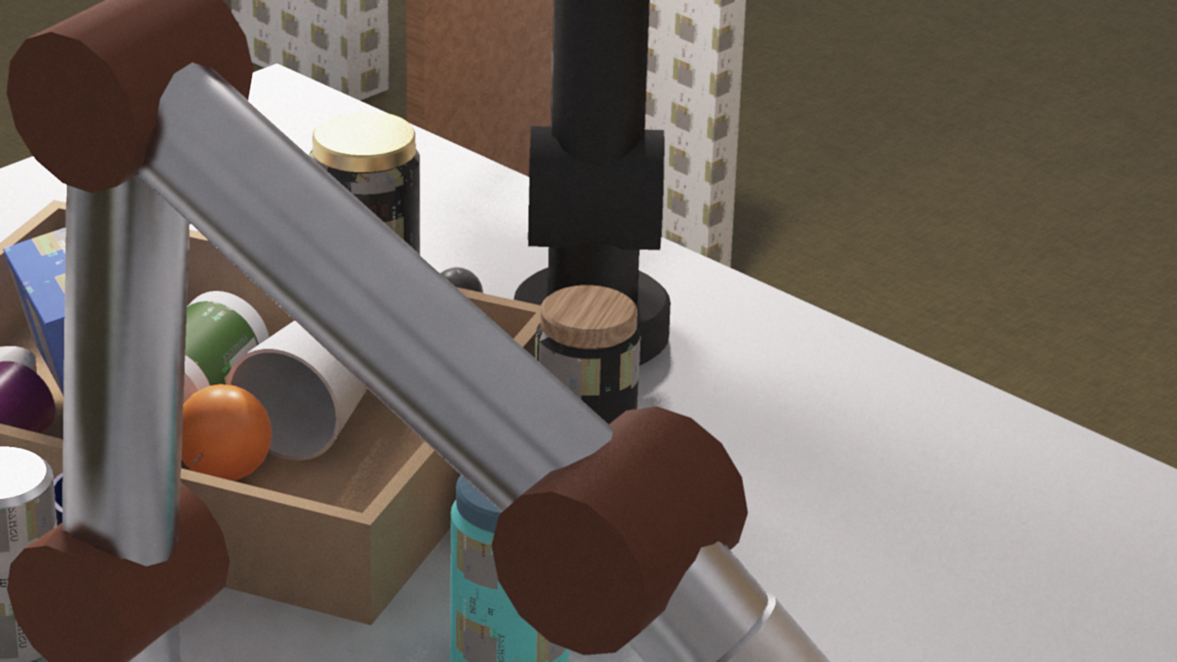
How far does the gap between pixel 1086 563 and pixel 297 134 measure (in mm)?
836

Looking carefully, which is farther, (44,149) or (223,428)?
(223,428)

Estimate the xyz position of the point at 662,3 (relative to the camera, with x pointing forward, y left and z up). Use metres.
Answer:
(3.757, -0.094, 0.414)

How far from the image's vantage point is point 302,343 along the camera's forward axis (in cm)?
199.6

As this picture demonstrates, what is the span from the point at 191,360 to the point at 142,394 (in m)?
0.435

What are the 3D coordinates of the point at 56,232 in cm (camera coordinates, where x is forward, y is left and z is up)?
(207.5, 37.1, 6.9)

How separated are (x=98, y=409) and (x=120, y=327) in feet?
0.179

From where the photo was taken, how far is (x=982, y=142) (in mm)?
4369

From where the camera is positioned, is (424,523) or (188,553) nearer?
(188,553)

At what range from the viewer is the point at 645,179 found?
6.841 ft

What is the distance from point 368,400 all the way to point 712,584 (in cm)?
74.8

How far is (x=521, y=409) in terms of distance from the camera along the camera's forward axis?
1.395m

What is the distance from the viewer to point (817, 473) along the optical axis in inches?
79.98

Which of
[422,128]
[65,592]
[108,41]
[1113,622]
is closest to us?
[108,41]

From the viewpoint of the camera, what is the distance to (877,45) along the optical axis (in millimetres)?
4663

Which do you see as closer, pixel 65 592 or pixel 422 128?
pixel 65 592

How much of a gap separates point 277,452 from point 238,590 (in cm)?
15.7

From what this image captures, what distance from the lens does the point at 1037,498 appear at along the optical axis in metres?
2.012

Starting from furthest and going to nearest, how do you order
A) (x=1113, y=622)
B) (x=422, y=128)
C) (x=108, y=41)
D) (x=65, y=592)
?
(x=422, y=128)
(x=1113, y=622)
(x=65, y=592)
(x=108, y=41)

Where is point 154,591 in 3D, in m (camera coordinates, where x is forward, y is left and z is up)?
(1.645, 0.240, -0.144)

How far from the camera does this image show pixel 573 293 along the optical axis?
6.588ft

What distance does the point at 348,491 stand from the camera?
6.531 ft

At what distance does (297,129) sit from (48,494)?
75.8 cm
